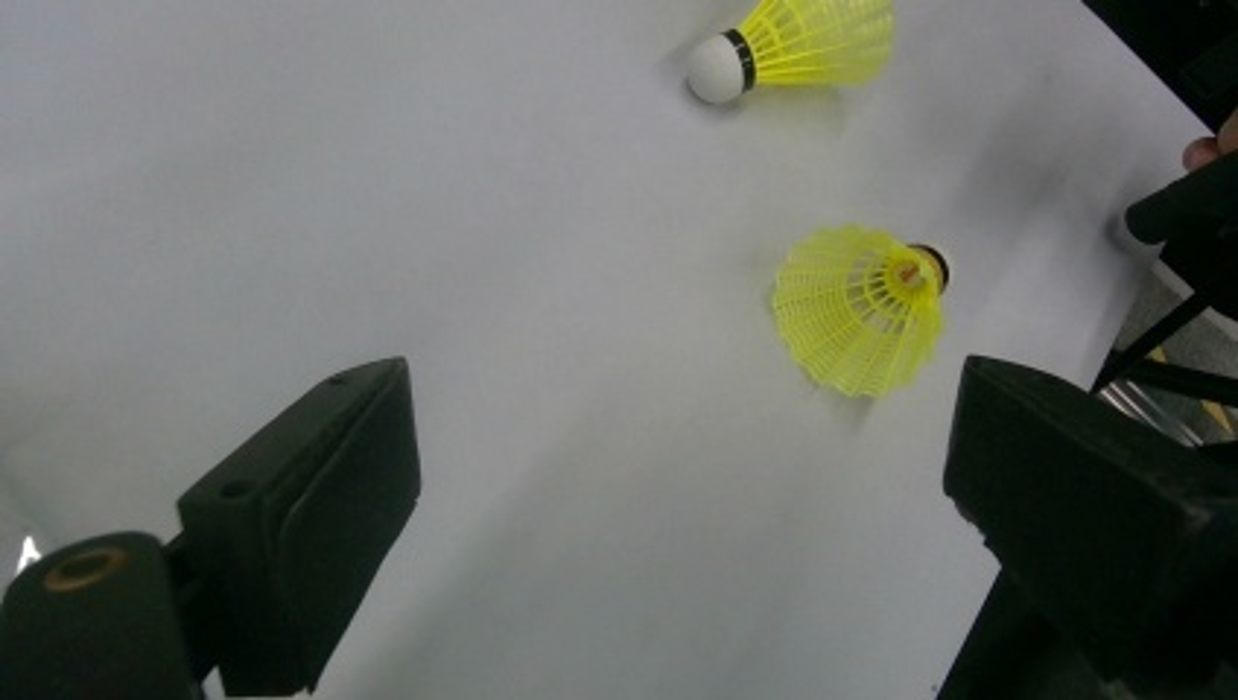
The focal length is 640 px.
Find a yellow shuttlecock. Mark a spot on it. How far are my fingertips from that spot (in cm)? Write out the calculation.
Where the fingertips would meet: at (673, 392), depth ≈ 11.4 cm
Yellow shuttlecock: at (862, 284), depth ≈ 26.1 cm
Ahead = object depth - fingertip depth = 26.1 - 11.4 = 14.7 cm
Right of the fingertips ≈ 9.0 cm
Down from the fingertips ≈ -3.5 cm
Total distance = sqrt(ahead^2 + right^2 + down^2) = sqrt(14.7^2 + 9.0^2 + (-3.5)^2) = 17.6 cm
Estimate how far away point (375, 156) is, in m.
0.229
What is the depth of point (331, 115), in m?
0.229
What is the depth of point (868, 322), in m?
0.266
